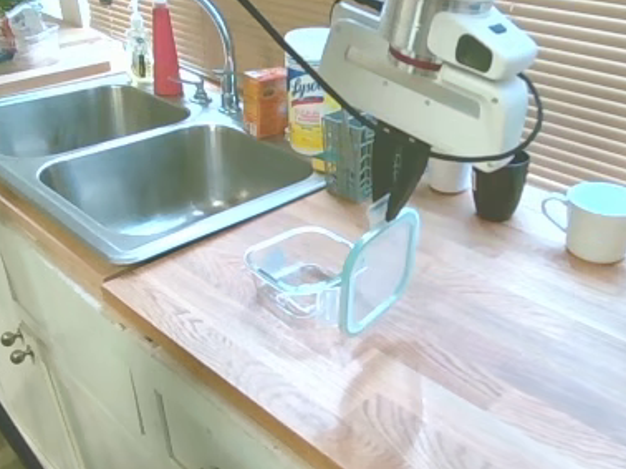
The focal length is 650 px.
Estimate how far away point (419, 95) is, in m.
0.549
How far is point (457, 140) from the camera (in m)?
0.541
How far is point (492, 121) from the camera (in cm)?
51.1
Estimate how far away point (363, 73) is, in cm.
57.7
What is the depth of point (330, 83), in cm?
60.5
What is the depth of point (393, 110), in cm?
57.1
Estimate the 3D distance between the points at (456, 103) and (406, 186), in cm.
10.4
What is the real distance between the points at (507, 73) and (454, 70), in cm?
4.3
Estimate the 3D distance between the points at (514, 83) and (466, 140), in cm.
5.9
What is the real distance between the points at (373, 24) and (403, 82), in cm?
5.7
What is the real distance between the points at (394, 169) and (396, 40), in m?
0.129
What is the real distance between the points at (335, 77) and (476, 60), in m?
0.156
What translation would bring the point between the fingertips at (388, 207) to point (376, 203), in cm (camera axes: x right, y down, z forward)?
-1.2, -0.4, -0.8
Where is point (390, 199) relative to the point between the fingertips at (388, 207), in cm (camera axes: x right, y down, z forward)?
0.1, -0.7, -2.0
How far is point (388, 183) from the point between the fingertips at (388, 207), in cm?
2.9
